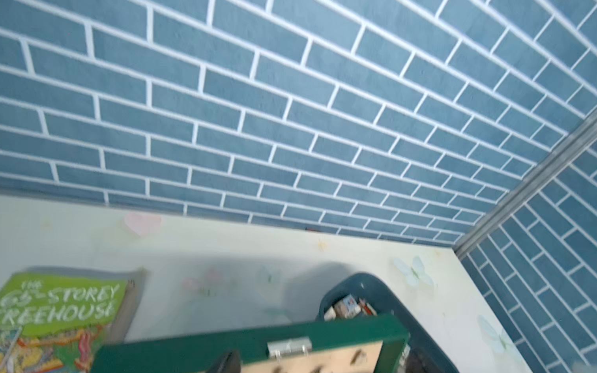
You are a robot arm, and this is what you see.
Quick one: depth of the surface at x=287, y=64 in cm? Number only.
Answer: 38
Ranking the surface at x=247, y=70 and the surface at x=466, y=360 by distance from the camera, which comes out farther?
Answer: surface at x=466, y=360
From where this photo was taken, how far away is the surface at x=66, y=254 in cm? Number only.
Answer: 39
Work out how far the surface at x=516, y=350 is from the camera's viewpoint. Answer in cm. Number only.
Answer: 56
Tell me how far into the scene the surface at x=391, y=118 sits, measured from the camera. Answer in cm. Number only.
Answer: 47
